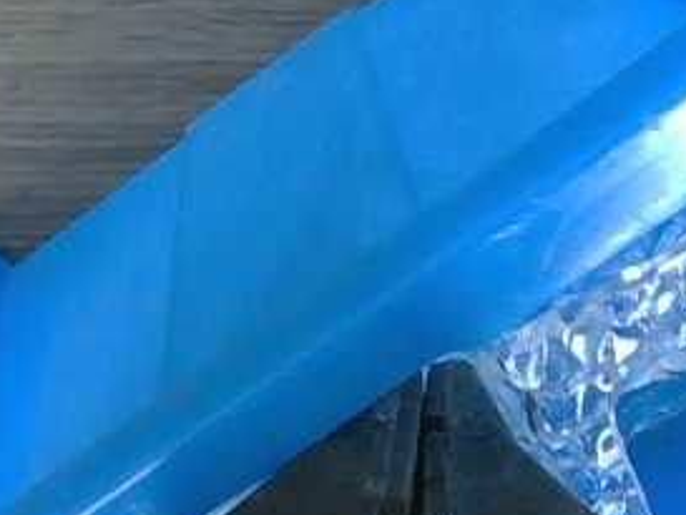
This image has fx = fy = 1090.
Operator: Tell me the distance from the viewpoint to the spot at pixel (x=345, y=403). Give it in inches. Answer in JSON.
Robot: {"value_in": 4.5}
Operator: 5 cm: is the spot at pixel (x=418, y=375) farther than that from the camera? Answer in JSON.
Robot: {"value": true}
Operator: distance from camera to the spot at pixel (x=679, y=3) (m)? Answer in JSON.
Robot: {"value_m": 0.113}
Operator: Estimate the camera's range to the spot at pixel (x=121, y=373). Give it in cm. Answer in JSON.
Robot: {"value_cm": 14.5}
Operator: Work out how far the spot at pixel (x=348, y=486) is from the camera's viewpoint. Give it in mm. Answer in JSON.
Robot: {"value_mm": 93}
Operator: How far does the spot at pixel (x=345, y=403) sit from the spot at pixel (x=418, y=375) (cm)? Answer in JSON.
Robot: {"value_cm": 1.1}
